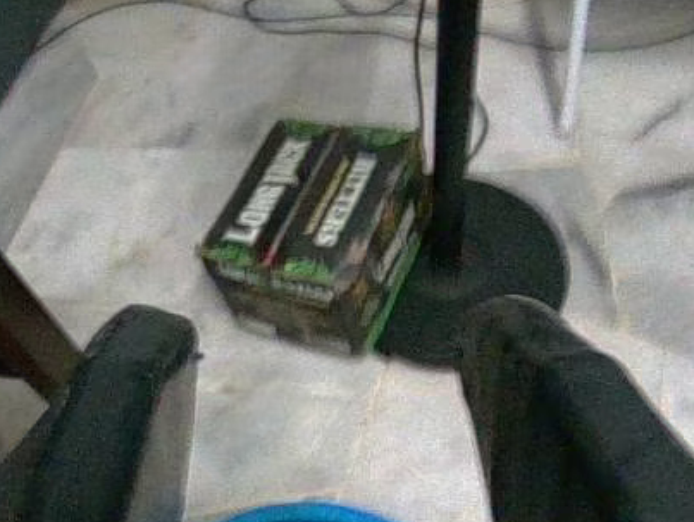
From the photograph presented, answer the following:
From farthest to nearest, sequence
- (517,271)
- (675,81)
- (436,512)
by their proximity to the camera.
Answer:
1. (675,81)
2. (517,271)
3. (436,512)

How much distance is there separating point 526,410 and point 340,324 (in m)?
0.657

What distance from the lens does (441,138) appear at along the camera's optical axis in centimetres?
70.4

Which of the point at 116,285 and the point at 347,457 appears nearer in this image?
the point at 347,457

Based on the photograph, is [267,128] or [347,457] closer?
[347,457]

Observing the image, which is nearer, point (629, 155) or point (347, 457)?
point (347, 457)

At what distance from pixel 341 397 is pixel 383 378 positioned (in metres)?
0.051

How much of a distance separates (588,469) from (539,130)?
3.152 feet

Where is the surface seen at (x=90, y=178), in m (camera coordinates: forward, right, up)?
(1.014, -0.382, 0.122)

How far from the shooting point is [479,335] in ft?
0.315

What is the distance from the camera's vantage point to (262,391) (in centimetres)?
79.0

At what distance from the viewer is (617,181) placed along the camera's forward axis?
0.913 m

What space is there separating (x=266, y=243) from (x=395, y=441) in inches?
9.82

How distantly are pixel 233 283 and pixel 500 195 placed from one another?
14.07 inches

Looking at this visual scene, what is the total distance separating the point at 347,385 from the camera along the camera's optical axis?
785 mm

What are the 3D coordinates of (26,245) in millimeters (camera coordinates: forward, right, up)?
(950, -451, 21)

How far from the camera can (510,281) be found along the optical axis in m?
0.825

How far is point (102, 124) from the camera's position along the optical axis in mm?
1082

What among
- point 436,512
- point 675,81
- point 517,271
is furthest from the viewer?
point 675,81

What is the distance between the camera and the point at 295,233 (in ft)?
2.407

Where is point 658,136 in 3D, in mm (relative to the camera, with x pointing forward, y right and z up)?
(948, 400, 159)

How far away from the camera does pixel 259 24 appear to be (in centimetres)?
118.8

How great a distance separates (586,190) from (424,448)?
0.398 metres
